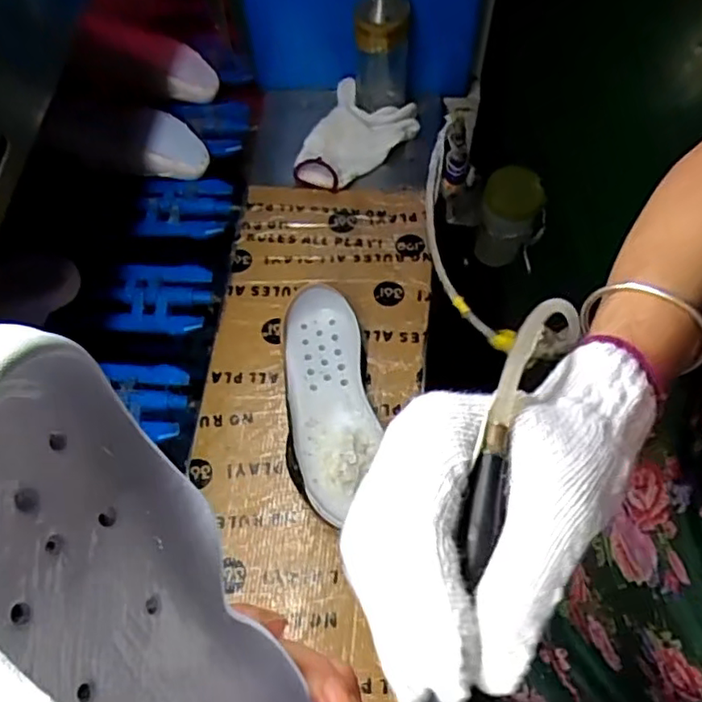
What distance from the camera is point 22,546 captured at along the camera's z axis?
14.4 centimetres

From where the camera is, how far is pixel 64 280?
2.157ft

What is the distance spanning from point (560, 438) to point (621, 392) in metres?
0.049

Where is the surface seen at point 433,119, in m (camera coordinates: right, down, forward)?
(0.099, -0.278, 0.798)

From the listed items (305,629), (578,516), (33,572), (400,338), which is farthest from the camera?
(400,338)

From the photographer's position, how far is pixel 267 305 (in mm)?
712

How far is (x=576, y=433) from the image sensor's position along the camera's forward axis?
0.229 m

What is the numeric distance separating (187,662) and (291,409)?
465 millimetres

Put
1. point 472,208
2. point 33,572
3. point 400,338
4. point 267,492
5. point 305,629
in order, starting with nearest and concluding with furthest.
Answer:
1. point 33,572
2. point 305,629
3. point 267,492
4. point 400,338
5. point 472,208

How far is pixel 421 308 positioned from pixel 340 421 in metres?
0.167

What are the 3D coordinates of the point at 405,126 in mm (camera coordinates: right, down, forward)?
(64, -264, 777)

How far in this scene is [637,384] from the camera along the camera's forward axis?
10.28 inches

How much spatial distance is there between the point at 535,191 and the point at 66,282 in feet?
1.847

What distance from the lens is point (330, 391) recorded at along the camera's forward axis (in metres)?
0.648

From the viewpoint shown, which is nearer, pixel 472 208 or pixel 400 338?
pixel 400 338

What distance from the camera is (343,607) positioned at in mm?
566

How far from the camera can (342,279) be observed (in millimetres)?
724

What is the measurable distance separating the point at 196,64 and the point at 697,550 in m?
0.803

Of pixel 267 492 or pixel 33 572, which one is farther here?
pixel 267 492

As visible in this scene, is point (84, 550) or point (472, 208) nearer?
point (84, 550)

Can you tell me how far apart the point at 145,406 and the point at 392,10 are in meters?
0.493

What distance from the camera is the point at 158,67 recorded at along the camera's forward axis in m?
0.810

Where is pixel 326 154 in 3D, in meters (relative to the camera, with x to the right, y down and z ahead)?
(-0.029, -0.226, 0.753)
